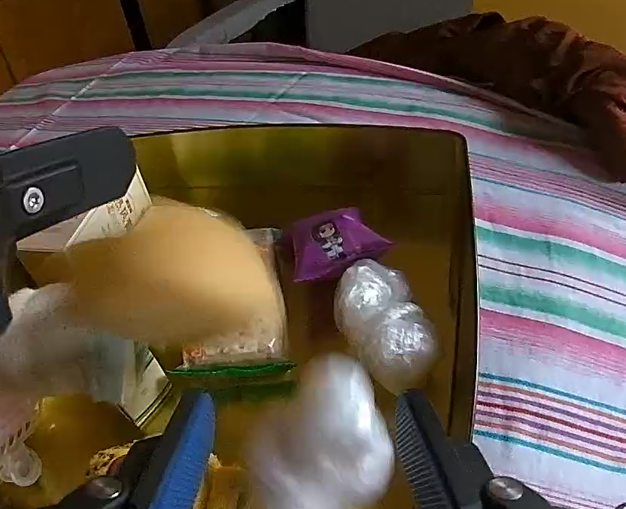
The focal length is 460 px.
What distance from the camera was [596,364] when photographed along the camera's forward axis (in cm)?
20.4

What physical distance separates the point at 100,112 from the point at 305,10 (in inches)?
25.20

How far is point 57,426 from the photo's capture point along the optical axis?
21.9 cm

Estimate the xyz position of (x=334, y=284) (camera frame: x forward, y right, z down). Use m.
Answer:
(0.264, 0.012, 0.017)

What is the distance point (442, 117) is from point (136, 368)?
0.32 metres

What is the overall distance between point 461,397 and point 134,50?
4.195 feet

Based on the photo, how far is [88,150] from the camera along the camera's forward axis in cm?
9.8

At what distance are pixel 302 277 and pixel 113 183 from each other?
0.14 metres

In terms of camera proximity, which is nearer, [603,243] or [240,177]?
[603,243]

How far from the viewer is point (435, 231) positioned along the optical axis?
28.4 centimetres

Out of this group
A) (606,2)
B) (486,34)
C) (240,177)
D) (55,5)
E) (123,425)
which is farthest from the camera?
(55,5)

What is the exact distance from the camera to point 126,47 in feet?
3.61

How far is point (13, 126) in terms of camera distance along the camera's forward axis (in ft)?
1.81

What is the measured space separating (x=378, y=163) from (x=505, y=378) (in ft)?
0.51

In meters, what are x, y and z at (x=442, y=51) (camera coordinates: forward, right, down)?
(0.469, 0.145, -0.227)

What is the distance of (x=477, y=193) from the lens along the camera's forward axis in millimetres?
305

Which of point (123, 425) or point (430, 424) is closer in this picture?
point (430, 424)

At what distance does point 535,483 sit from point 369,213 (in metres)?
0.19

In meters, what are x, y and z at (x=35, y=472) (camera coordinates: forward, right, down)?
(0.186, -0.142, 0.110)

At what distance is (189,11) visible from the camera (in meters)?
1.26

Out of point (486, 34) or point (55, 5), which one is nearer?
point (486, 34)

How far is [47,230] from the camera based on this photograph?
257 millimetres

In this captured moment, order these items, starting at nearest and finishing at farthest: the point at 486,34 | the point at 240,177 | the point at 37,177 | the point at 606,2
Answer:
the point at 37,177 → the point at 240,177 → the point at 486,34 → the point at 606,2
